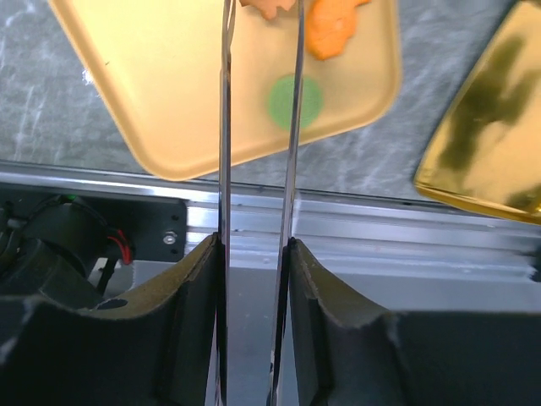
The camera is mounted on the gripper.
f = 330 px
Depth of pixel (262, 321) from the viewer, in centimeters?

40.1 cm

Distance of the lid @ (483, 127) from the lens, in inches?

11.7 in

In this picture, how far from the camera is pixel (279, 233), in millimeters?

336 mm

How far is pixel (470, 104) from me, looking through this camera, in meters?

0.284 m

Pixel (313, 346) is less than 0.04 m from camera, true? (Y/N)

N

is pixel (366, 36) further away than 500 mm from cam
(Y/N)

N

